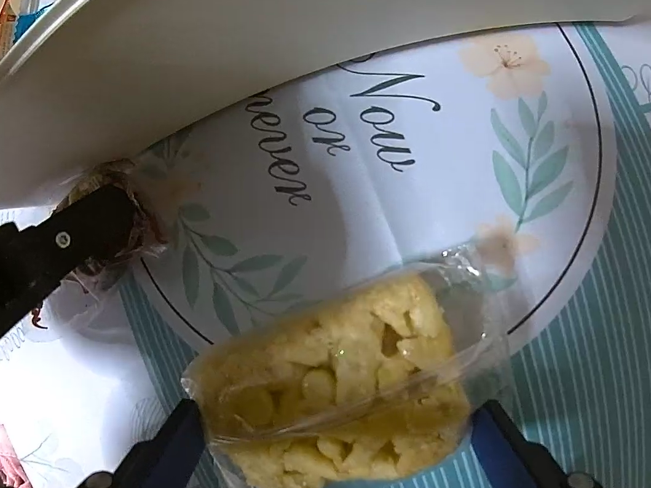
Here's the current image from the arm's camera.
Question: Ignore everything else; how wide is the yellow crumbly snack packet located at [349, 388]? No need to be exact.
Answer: Roughly 0.05 m.

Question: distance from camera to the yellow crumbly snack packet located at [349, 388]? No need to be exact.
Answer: Its depth is about 0.10 m.

